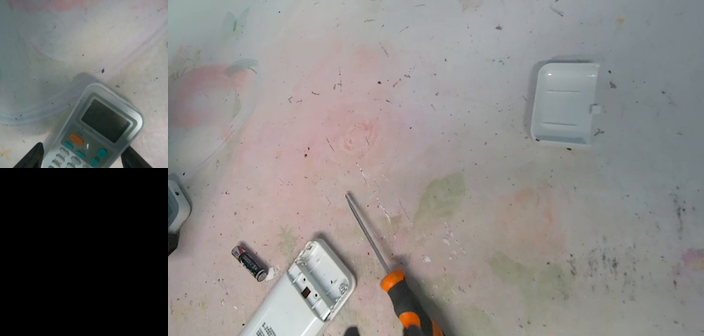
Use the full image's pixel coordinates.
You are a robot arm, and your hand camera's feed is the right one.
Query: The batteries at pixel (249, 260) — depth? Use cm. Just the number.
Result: 27.3
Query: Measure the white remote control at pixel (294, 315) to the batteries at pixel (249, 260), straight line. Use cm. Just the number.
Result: 7.3
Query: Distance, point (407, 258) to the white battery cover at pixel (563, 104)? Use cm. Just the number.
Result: 15.4
